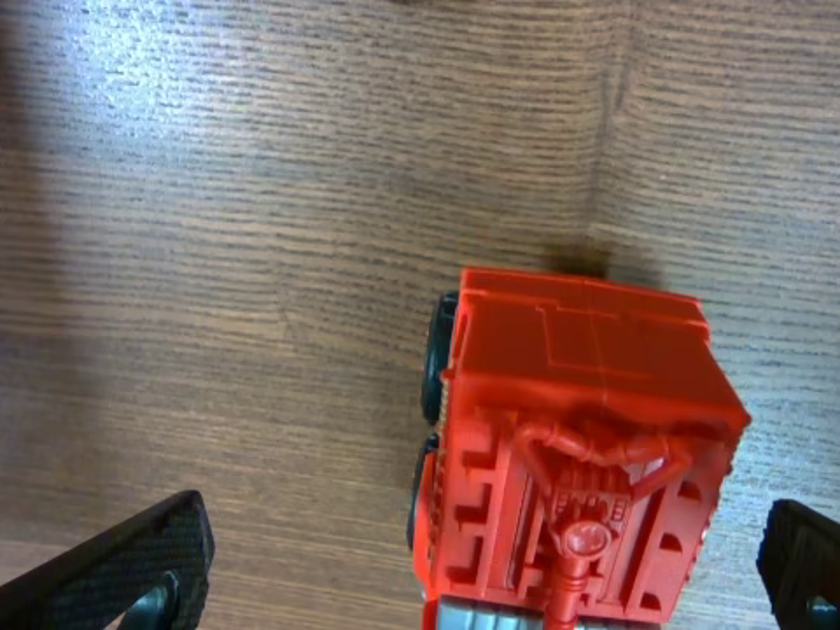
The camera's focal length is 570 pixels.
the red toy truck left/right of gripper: right
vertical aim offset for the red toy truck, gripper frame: up: 1in
